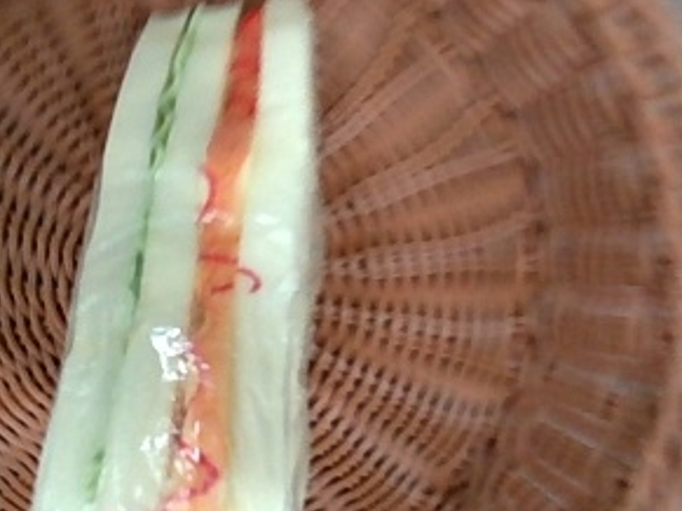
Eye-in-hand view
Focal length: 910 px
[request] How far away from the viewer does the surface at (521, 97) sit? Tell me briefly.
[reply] About 26.1 cm from the camera.
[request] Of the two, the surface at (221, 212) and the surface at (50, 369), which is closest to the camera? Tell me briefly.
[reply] The surface at (221, 212) sits closer.
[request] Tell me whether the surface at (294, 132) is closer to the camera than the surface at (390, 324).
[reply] yep
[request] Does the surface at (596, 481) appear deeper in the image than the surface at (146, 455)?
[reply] yep
